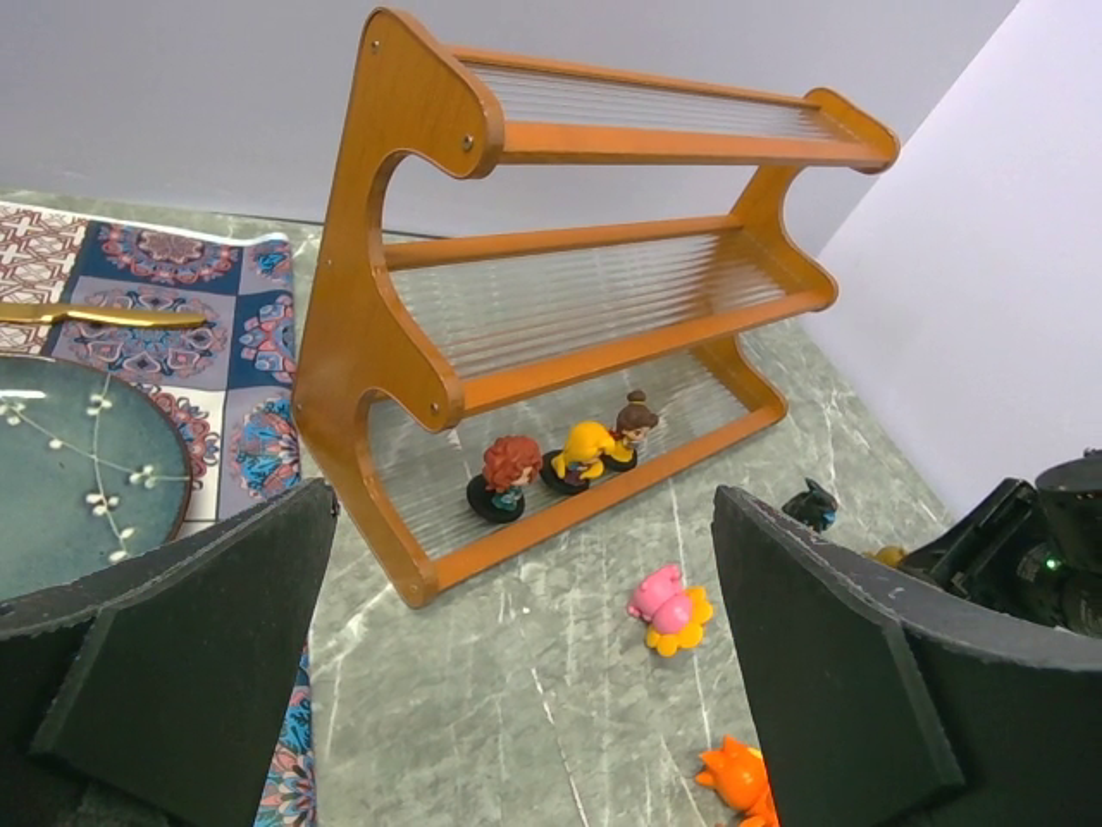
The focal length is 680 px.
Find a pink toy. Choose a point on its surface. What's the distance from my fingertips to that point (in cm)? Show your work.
Where the fingertips would meet: at (521, 498), depth ≈ 14.9 cm
Pink toy: at (660, 602), depth ≈ 49.8 cm
Ahead = object depth - fingertip depth = 49.8 - 14.9 = 34.9 cm
Right of the fingertips ≈ 8.8 cm
Down from the fingertips ≈ 11.8 cm
Straight-line distance = √(ahead² + right² + down²) = √(34.9² + 8.8² + 11.8²) = 37.9 cm
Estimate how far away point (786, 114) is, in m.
0.57
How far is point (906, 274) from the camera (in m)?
0.90
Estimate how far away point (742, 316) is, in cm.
57.8
